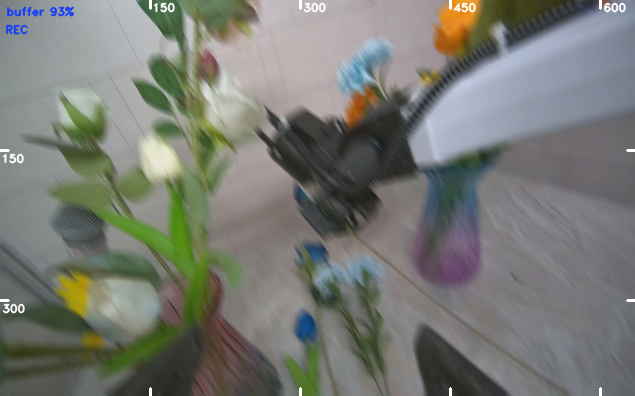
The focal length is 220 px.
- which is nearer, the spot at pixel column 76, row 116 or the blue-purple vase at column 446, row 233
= spot at pixel column 76, row 116
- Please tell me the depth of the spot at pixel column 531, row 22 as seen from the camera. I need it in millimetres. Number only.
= 133
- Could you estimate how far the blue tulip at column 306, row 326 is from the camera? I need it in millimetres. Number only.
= 374
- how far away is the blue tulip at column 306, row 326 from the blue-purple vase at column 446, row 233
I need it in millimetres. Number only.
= 270
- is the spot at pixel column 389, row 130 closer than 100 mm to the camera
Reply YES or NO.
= NO
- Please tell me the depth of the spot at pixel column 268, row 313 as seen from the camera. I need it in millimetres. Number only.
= 433
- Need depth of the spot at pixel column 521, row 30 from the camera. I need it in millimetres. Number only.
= 135
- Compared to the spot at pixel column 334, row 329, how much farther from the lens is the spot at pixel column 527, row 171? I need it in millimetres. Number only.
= 198
